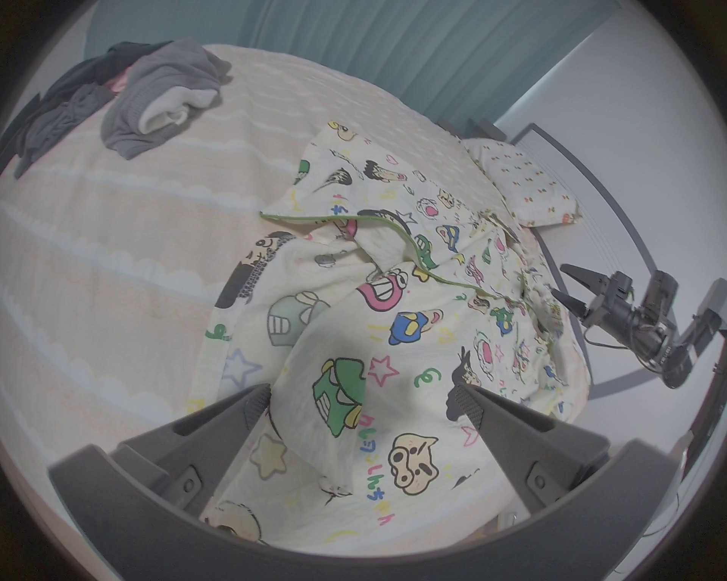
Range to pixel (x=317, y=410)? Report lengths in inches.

3.9 in.

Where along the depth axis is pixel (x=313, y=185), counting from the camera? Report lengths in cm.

17.5 cm.

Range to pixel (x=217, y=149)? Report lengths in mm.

145 mm.

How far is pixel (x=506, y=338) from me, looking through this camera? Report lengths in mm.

224 mm.

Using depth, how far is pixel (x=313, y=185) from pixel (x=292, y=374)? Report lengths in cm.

16.6 cm.

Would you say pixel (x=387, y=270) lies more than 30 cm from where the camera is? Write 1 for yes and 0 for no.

0

